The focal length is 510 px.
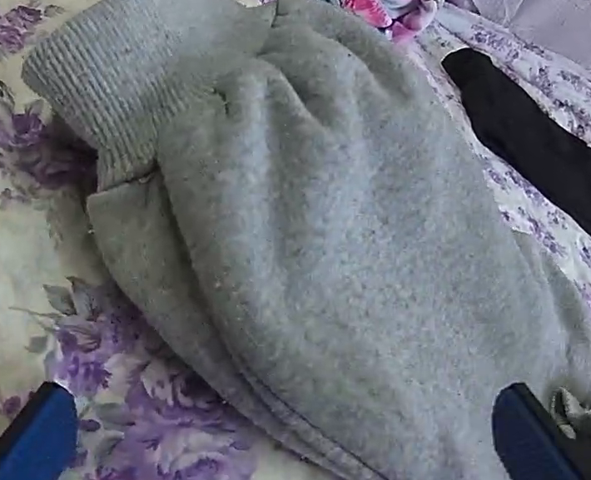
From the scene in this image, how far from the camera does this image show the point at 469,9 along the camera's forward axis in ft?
2.681

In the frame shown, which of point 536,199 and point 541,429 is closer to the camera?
point 541,429

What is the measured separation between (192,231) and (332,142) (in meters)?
0.038

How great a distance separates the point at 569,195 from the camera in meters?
0.540

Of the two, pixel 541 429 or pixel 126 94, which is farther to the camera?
pixel 126 94

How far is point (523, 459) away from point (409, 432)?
3.5 cm

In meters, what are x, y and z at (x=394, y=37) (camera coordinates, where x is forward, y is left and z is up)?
(0.479, -0.101, 0.203)

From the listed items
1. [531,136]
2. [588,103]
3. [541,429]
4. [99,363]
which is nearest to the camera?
[541,429]

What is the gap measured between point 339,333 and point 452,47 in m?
0.684

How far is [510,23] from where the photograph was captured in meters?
0.803

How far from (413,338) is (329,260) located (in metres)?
0.046

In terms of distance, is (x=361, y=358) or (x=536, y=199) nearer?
(x=361, y=358)

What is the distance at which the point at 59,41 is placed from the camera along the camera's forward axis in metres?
0.109

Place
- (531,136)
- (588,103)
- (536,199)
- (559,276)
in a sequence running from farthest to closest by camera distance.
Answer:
(588,103), (531,136), (536,199), (559,276)

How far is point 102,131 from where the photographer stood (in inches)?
4.32

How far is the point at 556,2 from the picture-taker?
74.8cm

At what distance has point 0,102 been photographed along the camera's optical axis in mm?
145

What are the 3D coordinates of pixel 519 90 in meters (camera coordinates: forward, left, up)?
(0.621, -0.303, 0.202)

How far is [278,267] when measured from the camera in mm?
105

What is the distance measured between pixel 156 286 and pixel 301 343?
0.033 meters

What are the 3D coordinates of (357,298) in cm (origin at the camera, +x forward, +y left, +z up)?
(12.7, -1.6, -1.5)

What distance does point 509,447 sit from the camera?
99 mm

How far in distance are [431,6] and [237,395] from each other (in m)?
0.454
